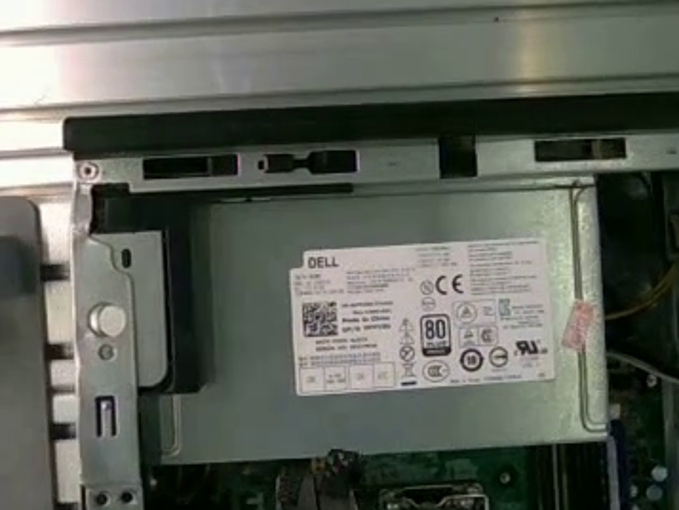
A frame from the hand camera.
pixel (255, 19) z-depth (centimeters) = 37
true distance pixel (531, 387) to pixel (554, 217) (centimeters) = 5
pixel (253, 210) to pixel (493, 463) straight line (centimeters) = 22
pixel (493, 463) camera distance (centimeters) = 38
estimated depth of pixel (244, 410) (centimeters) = 22
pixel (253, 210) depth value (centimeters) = 22
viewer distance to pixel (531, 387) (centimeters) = 23
